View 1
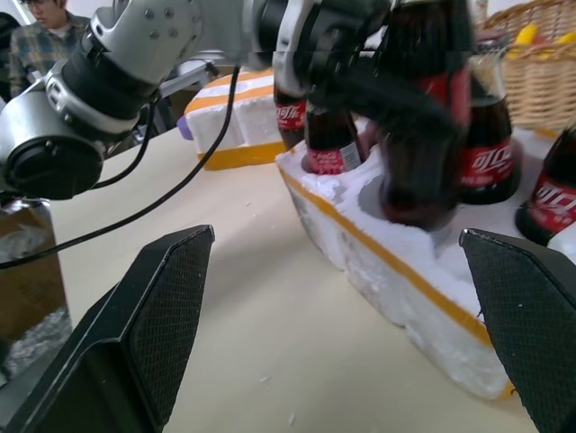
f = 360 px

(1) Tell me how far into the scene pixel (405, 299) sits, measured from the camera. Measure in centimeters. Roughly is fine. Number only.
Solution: 24
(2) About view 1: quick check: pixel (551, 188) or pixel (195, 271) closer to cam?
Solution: pixel (195, 271)
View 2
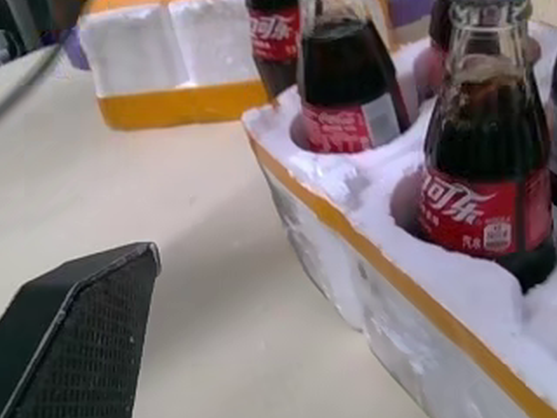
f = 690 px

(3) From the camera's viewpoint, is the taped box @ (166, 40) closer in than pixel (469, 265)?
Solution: No.
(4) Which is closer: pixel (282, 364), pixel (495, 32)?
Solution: pixel (495, 32)
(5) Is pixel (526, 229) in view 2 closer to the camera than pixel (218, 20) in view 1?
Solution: No.
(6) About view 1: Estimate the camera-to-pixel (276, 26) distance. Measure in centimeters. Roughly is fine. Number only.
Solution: 20
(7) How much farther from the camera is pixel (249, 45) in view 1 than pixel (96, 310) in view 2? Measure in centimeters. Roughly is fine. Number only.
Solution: 14
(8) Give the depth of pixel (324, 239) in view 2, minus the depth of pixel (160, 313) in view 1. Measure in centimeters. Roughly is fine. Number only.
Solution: 25
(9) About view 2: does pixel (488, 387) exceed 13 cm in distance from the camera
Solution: Yes.
